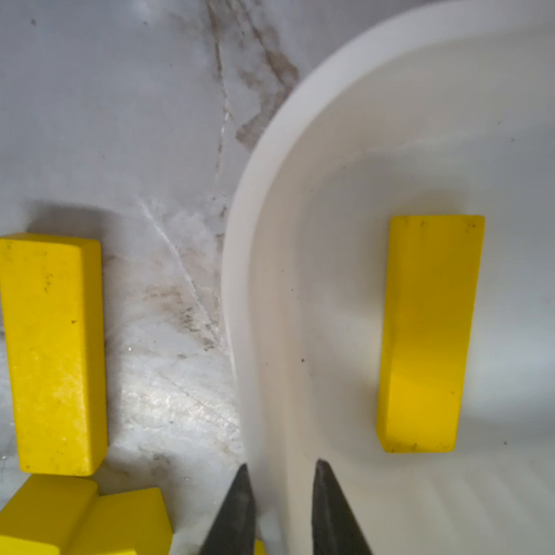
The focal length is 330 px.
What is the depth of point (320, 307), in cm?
13.3
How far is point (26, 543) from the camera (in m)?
0.124
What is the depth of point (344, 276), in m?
0.131
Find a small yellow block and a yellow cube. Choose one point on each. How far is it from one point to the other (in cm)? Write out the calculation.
Small yellow block: at (434, 256), depth ≈ 11.6 cm
Yellow cube: at (25, 541), depth ≈ 12.4 cm
Gap across the image ≈ 18.0 cm
Depth gap = 12.4 − 11.6 = 0.8 cm
Straight-line distance = √(gap across the image² + depth gap²) = √(18.0² + 0.8²) = 18.0 cm
